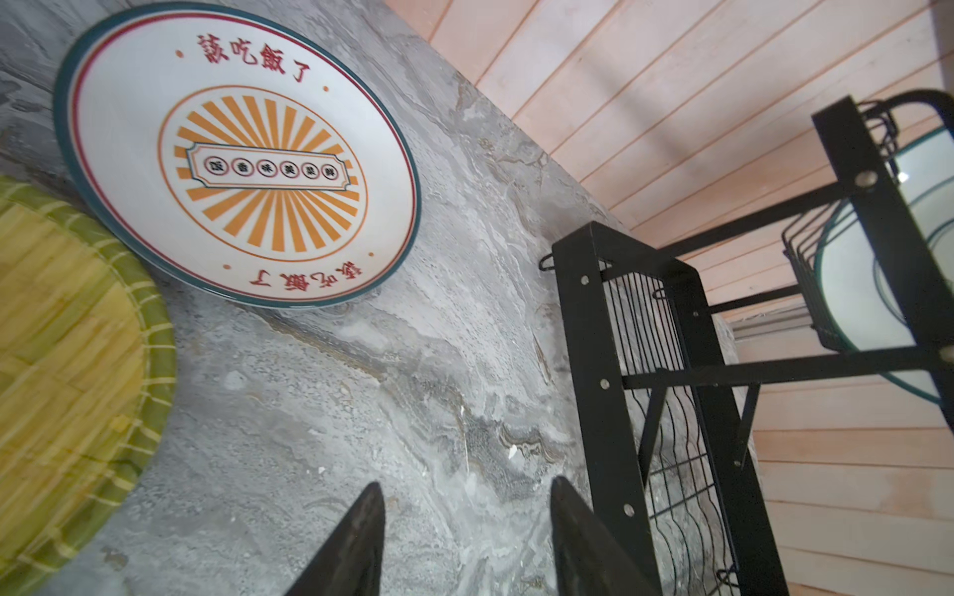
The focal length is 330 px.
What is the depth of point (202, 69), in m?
0.220
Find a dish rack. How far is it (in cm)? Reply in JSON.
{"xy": [647, 454], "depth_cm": 27.2}
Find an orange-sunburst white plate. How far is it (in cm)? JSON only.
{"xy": [236, 154], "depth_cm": 22.2}
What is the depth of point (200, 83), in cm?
21.9
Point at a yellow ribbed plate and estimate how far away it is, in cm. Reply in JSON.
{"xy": [87, 346], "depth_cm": 15.2}
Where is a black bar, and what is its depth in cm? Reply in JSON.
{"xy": [657, 396], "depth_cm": 27.2}
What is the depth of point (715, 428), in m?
0.459
